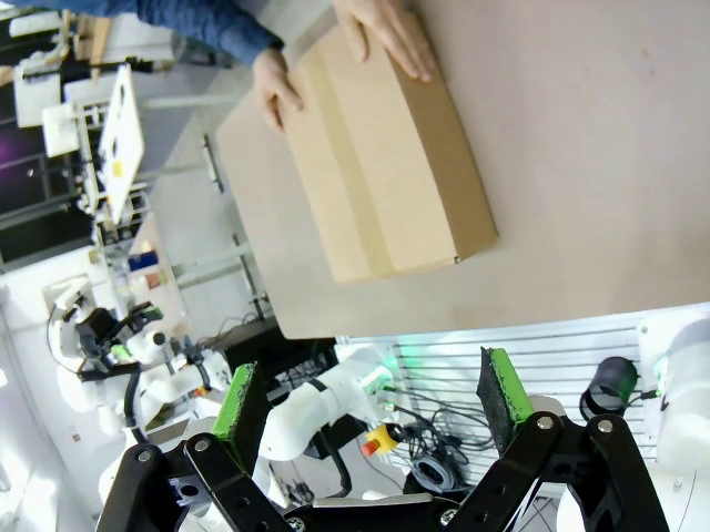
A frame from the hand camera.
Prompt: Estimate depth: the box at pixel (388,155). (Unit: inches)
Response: Roughly 19.3 in.

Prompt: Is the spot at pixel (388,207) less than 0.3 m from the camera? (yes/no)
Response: No.

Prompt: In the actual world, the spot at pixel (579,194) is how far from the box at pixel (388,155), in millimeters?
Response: Roughly 241 mm.

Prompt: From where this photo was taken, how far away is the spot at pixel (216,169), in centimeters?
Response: Roughly 267.5 cm.

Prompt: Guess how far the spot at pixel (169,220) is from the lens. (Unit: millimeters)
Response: Roughly 3681 mm.

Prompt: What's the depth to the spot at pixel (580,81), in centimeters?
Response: Roughly 38.0 cm.

